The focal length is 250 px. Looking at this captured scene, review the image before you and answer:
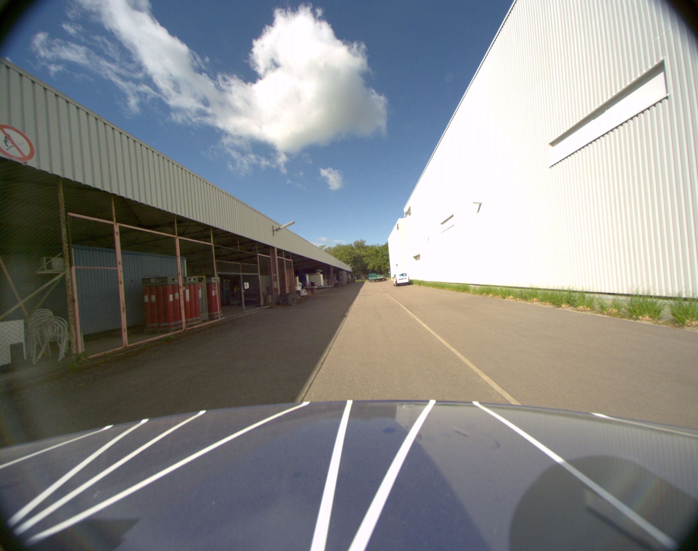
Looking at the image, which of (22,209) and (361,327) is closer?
(361,327)

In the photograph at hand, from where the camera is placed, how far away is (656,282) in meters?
7.14

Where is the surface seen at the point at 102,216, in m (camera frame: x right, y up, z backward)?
(-11.01, 2.72, -10.87)

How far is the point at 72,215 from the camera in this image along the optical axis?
9.95 metres

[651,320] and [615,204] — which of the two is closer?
[651,320]

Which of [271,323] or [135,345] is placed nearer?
[135,345]

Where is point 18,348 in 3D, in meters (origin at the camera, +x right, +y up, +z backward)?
(-6.58, -1.38, -4.85)

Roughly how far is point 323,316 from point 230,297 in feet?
33.8

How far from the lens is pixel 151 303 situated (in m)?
7.94

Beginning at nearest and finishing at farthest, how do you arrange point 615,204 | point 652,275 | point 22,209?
point 652,275
point 615,204
point 22,209

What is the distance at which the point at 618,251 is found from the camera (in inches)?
321

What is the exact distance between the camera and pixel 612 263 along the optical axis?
839cm

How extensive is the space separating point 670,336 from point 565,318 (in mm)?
2229

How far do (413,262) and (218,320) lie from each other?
39.1 m

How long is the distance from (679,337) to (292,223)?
51.2 ft

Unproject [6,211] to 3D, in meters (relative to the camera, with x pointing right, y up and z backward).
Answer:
(-12.69, 2.45, -9.04)

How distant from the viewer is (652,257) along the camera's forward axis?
23.5 feet

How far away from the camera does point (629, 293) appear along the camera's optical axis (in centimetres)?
785

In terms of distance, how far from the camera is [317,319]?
33.3ft

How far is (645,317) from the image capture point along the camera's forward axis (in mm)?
5325

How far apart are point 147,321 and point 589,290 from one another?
15.8 meters

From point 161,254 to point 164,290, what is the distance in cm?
1575

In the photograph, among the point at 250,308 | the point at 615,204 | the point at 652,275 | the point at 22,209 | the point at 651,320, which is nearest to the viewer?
the point at 651,320
